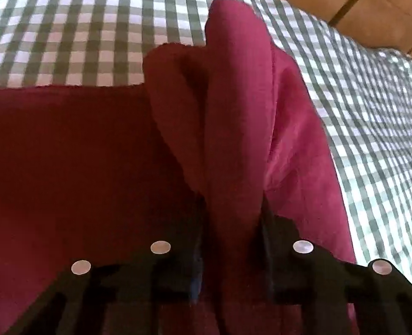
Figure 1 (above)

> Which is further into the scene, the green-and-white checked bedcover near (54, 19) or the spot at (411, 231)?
the spot at (411, 231)
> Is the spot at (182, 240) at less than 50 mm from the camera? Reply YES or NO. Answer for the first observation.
NO
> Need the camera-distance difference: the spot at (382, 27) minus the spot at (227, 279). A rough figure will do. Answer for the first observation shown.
roughly 388 mm
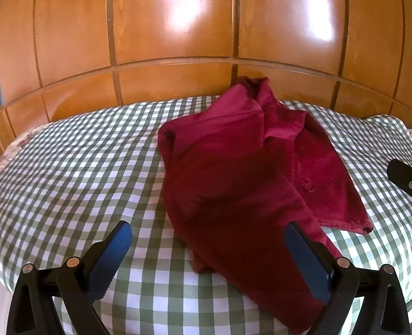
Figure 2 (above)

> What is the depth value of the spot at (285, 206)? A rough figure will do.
roughly 210 mm
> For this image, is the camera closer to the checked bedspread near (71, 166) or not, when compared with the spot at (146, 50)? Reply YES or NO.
YES
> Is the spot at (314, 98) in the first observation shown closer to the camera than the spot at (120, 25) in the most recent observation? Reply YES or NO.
YES
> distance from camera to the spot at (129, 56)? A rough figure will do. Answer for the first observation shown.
roughly 240 mm
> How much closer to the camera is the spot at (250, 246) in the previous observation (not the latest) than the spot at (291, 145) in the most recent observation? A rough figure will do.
205 mm
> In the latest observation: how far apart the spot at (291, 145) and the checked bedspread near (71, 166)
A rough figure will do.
roughly 451 mm
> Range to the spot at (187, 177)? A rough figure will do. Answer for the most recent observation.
roughly 262 mm
